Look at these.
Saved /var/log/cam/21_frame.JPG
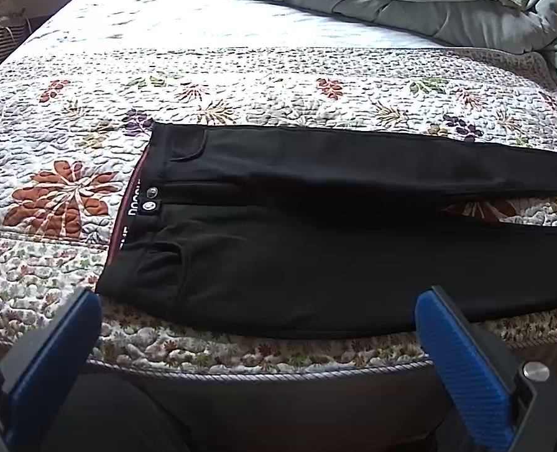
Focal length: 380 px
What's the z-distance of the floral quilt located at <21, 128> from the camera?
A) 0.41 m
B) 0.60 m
B
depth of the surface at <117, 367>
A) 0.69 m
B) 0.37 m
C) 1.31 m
B
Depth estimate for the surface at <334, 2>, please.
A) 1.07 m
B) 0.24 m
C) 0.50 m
A
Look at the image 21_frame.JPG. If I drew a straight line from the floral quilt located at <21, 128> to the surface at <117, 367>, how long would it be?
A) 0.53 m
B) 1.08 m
A
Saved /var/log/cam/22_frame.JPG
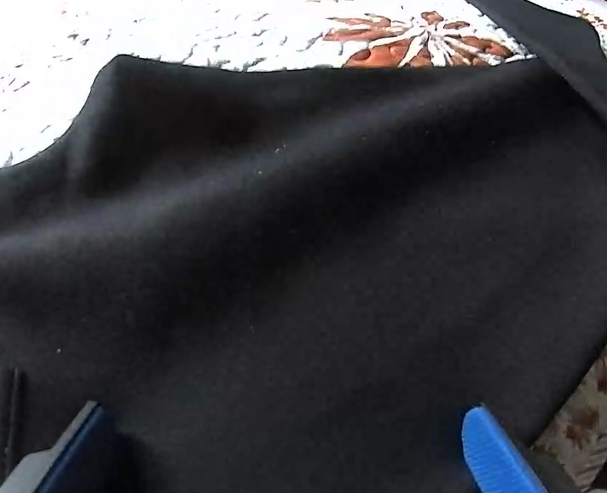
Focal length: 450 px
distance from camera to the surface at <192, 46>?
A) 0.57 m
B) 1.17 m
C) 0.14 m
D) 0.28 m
D
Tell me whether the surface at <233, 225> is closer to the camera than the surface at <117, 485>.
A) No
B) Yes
A
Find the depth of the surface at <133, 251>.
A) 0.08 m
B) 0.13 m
B
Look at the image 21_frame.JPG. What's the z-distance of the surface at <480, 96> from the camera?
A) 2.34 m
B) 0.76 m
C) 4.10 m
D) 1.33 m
B
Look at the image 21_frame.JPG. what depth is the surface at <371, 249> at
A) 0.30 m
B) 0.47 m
B
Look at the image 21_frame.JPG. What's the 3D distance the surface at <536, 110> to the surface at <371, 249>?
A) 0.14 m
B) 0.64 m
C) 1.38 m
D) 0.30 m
B
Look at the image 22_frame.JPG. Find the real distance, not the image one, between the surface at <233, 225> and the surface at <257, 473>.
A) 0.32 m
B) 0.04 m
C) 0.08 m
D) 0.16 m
C
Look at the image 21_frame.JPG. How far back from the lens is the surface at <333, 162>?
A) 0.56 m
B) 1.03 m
A
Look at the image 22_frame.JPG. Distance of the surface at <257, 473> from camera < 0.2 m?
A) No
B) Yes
B
